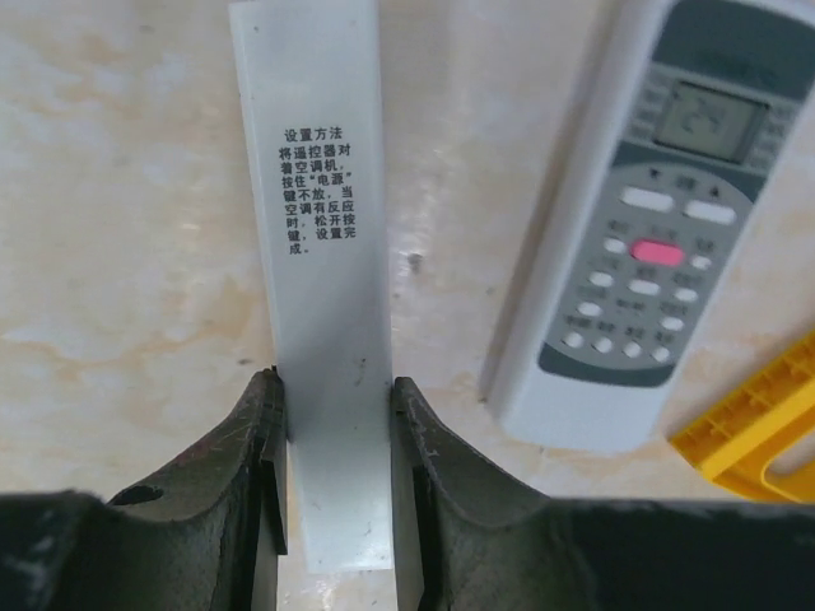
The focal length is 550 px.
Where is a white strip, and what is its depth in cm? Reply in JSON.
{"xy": [306, 43], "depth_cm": 11.0}
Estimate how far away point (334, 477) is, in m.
0.146
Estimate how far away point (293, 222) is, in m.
0.121
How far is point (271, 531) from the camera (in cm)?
9.1
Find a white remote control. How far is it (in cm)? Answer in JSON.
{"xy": [715, 63], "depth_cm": 13.2}
